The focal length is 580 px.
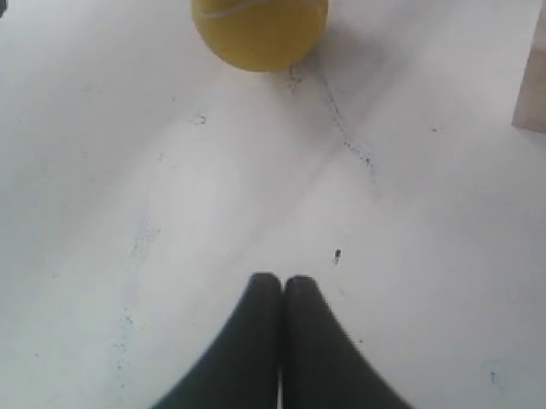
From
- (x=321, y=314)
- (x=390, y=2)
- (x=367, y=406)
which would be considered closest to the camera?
(x=367, y=406)

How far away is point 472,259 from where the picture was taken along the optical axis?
23.1 centimetres

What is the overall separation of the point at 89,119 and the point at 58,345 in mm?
113

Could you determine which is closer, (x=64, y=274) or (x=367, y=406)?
(x=367, y=406)

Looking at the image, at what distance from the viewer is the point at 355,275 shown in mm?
243

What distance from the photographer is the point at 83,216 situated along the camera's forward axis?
0.290m

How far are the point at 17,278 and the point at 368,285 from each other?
172 millimetres

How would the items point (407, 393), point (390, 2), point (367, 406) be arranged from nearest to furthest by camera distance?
point (367, 406) → point (407, 393) → point (390, 2)

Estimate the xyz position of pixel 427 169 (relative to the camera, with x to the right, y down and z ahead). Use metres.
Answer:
(0.066, -0.015, 0.246)

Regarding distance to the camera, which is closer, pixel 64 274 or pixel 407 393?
pixel 407 393

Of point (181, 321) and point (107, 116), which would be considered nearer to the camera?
point (181, 321)

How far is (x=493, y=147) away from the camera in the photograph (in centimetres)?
24.0

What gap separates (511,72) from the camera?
0.808 ft

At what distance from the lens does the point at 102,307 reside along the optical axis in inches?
10.76

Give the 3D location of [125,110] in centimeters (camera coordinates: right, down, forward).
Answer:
(-7.6, -4.9, 30.0)

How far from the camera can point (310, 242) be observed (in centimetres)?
25.2

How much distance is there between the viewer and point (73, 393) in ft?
0.873

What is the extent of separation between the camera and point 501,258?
22.8 cm

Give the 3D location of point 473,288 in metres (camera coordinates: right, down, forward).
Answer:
(0.078, 0.032, 0.228)

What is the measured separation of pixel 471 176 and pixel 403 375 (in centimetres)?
8.4

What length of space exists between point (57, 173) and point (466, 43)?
21.0 cm

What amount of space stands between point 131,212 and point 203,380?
0.212m

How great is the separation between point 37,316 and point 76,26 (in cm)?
15.9
